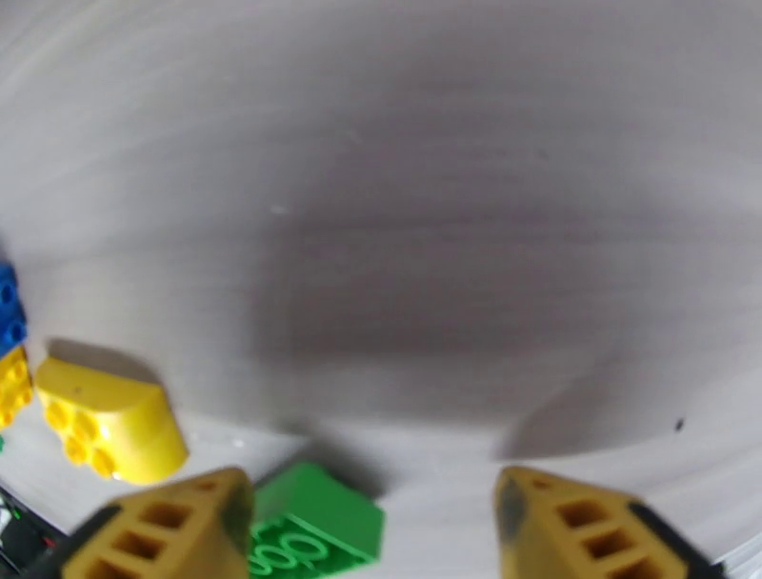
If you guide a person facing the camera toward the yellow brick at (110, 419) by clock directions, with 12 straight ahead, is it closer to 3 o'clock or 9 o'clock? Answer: 3 o'clock
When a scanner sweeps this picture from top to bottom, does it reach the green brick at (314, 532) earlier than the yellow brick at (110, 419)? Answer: No
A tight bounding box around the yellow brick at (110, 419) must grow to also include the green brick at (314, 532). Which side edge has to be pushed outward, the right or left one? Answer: Right
